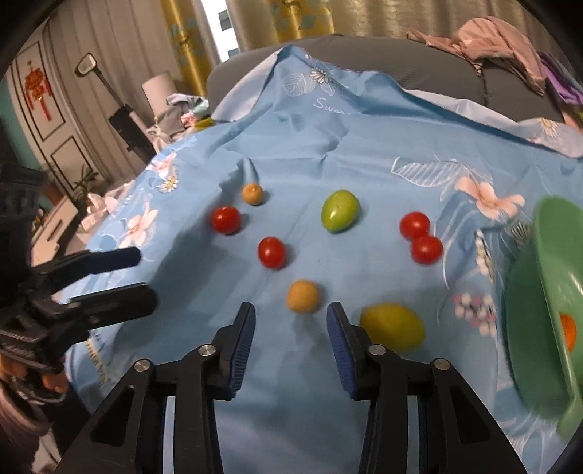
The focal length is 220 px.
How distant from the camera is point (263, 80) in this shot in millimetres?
442

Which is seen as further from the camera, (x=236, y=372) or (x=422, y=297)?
(x=422, y=297)

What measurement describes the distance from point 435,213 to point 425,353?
0.14 meters

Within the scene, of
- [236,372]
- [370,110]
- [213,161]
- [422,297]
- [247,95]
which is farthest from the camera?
[247,95]

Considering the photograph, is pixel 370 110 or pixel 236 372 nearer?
pixel 236 372

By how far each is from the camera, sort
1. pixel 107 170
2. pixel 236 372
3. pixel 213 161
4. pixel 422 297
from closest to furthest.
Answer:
pixel 236 372 → pixel 422 297 → pixel 213 161 → pixel 107 170

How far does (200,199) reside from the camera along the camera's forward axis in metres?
0.27

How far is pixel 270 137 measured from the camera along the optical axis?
0.39 metres

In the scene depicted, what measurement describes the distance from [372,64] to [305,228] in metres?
0.43

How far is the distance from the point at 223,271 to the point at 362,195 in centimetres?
16.8

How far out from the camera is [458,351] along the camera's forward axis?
10.5 cm

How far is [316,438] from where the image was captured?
3.97 inches

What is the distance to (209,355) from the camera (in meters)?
0.07

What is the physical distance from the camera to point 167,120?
55.4 centimetres

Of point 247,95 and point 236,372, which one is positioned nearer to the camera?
point 236,372

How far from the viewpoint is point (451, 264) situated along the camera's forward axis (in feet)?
0.52

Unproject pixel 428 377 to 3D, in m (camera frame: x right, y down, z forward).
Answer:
(0.050, 0.046, 0.060)

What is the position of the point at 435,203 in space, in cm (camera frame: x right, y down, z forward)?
(15.7, -5.1, 20.2)

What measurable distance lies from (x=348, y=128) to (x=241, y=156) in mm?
206

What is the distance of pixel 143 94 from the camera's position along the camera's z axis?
35.85 inches

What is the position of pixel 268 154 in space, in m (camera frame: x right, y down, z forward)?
(-0.031, -0.134, 0.293)

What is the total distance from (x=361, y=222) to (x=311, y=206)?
60 millimetres

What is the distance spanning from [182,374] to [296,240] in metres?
0.17

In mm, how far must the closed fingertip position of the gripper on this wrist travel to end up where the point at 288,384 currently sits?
56

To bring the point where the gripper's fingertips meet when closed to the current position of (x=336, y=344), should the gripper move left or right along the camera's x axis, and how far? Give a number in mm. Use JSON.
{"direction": "right", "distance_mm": 20}

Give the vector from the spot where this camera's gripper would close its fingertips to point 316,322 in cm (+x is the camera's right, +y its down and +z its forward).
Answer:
(1.9, 1.8, 3.5)

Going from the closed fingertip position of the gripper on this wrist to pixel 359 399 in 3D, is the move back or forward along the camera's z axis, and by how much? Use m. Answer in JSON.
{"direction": "back", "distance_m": 0.065}
